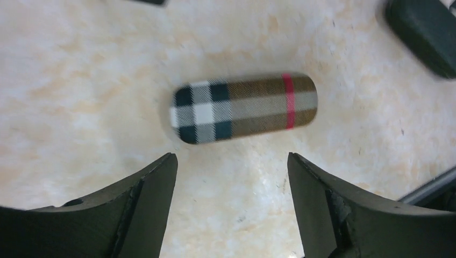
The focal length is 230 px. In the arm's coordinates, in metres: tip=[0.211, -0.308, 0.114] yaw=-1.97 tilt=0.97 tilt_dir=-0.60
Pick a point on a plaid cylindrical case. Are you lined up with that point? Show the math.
Plaid cylindrical case: at (244, 107)
Where the gripper would land if lowered vertically: (202, 153)
Gap right in the picture: about 0.033 m
Gap up in the picture: about 0.046 m
Picture right, in the arm's axes = (cos(yaw), sin(yaw)) = (cos(-1.97), sin(-1.97)) = (-0.389, -0.921)
Picture up, in the arm's axes = (-sin(yaw), cos(yaw)) = (0.921, -0.389)
Move = gap right * picture right + gap up * picture up = 0.033 * (-0.389, -0.921) + 0.046 * (0.921, -0.389) = (0.030, -0.048) m
Goal = tip + move = (0.211, -0.308) + (0.030, -0.048) = (0.241, -0.356) m
Length of the move = sqrt(0.030^2 + (-0.048)^2) = 0.057 m
Lined up (within 0.02 m)? 0.057 >= 0.02, so no
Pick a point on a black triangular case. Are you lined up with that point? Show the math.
Black triangular case: at (425, 32)
Where the gripper would land if lowered vertically: (202, 153)
Gap right in the picture: about 0.291 m
Gap up in the picture: about 0.162 m
Picture right, in the arm's axes = (cos(yaw), sin(yaw)) = (cos(-1.97), sin(-1.97)) = (-0.389, -0.921)
Picture up, in the arm's axes = (-sin(yaw), cos(yaw)) = (0.921, -0.389)
Move = gap right * picture right + gap up * picture up = 0.291 * (-0.389, -0.921) + 0.162 * (0.921, -0.389) = (0.036, -0.331) m
Goal = tip + move = (0.211, -0.308) + (0.036, -0.331) = (0.247, -0.639) m
Length of the move = sqrt(0.036^2 + (-0.331)^2) = 0.333 m
Lined up (within 0.02 m)? 0.333 >= 0.02, so no
